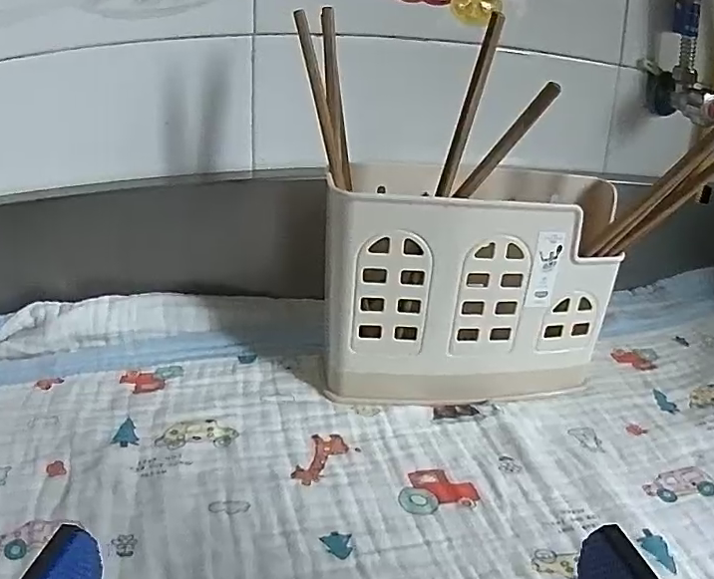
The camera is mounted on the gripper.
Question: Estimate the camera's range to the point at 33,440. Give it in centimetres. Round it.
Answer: 34 cm

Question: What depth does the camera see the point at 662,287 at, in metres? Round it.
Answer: 0.59 m

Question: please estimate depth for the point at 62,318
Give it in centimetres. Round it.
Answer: 41 cm

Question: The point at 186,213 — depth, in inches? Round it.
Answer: 18 in

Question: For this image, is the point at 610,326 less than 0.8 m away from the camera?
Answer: Yep

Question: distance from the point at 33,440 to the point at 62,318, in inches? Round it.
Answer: 4 in

